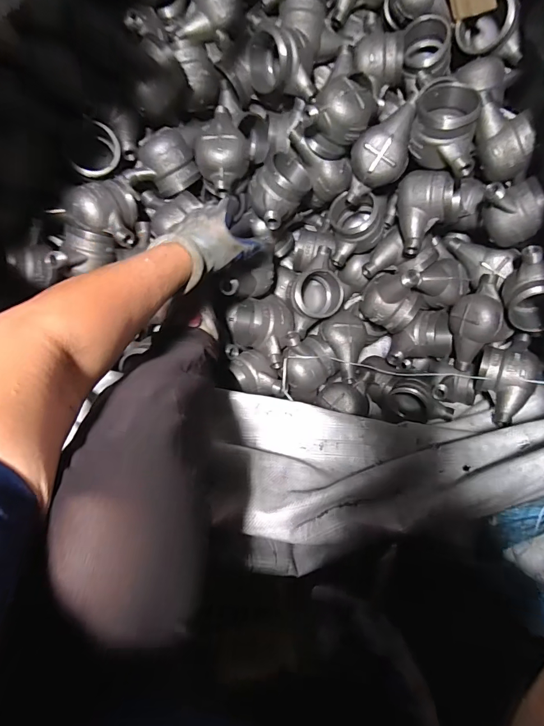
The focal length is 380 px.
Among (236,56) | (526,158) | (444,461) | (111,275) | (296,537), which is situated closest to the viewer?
(111,275)

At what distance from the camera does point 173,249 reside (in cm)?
37.3

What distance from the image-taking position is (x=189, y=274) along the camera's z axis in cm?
38.8

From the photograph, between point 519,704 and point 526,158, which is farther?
point 526,158

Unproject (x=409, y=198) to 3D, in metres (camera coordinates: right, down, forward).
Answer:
(0.201, -0.240, 0.552)

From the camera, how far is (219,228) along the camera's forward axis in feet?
1.38

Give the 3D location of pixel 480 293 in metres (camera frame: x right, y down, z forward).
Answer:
(0.335, -0.112, 0.606)

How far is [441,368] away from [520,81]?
473 millimetres

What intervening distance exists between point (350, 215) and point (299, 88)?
205 millimetres

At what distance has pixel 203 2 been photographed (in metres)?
0.60

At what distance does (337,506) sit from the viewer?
0.43 meters

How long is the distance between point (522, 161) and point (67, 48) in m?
0.67

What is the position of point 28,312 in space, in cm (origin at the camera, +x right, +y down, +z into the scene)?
(-16.2, -3.4, 25.1)

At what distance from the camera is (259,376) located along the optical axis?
1.941 ft

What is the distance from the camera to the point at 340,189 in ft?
2.00

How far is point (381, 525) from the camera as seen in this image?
1.345ft

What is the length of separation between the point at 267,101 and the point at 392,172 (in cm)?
27.2

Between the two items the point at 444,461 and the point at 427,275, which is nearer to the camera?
the point at 444,461

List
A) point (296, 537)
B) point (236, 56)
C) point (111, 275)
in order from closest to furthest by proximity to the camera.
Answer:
point (111, 275), point (296, 537), point (236, 56)

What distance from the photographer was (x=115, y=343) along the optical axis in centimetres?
29.6

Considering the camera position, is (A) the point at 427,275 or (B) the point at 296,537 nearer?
(B) the point at 296,537

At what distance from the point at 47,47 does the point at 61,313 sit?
19.23 inches

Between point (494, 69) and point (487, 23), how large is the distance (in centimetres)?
10.9
